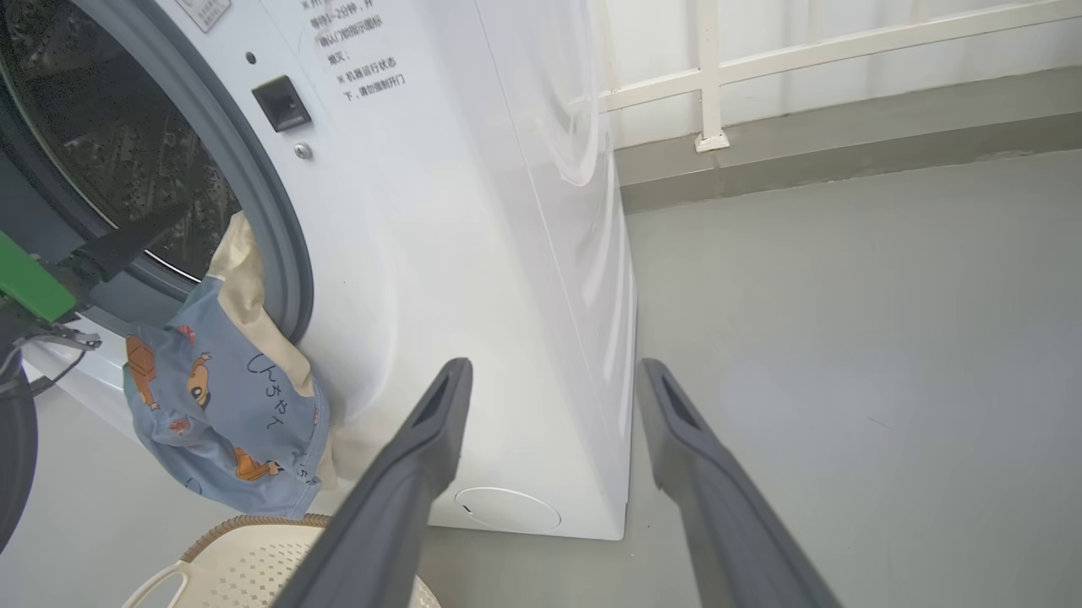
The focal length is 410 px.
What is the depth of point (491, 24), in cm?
18.5
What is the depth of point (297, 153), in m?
0.205
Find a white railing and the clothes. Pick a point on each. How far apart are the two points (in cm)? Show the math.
White railing: at (710, 76), depth ≈ 82.0 cm
Clothes: at (220, 398), depth ≈ 27.0 cm
Offset in the image plane ≈ 76.4 cm
Depth offset = 82.0 - 27.0 = 55.0 cm
Distance = √(offset in the image plane² + depth offset²) = √(76.4² + 55.0²) = 94.1 cm
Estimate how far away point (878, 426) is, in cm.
43.9
